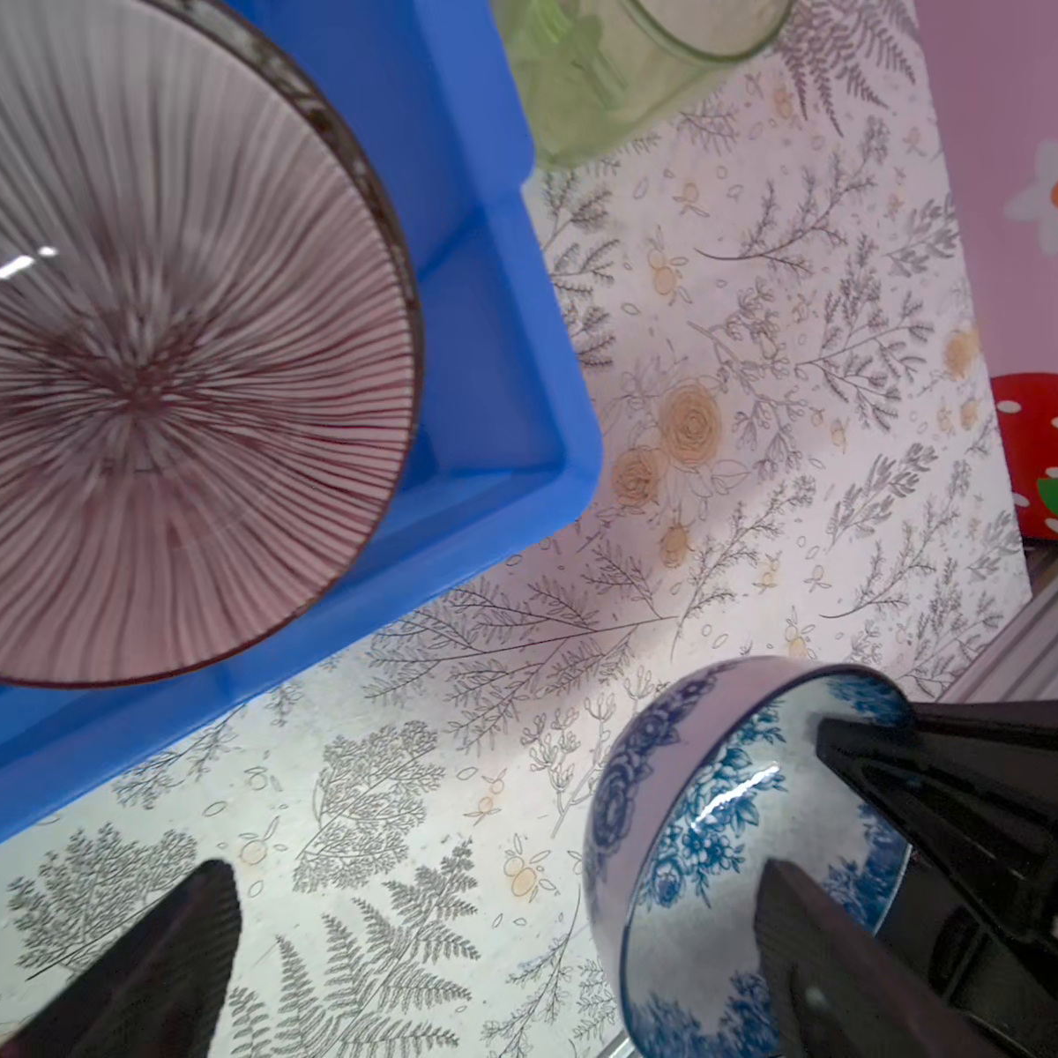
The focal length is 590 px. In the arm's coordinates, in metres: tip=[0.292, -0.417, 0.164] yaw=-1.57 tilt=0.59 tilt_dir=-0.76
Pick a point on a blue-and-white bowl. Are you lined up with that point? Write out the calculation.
Blue-and-white bowl: at (716, 802)
Where the gripper would land: (332, 674)
Offset right in the image ≈ 0.120 m
Offset up in the image ≈ -0.039 m
Image right, in the arm's axes = (cos(yaw), sin(yaw)) = (cos(-1.57), sin(-1.57)) = (0.001, -1.000)
Image up, in the arm's axes = (-sin(yaw), cos(yaw)) = (1.000, 0.001)
Move = offset right · image right + offset up · image up = 0.120 · (0.001, -1.000) + (-0.039) · (1.000, 0.001) = (-0.039, -0.120) m
Goal = tip + move = (0.292, -0.417) + (-0.039, -0.120) = (0.253, -0.537) m
Length of the move = √((-0.039)² + (-0.120)²) = 0.126 m
Lined up (within 0.02 m)? 0.126 ≥ 0.02, so no
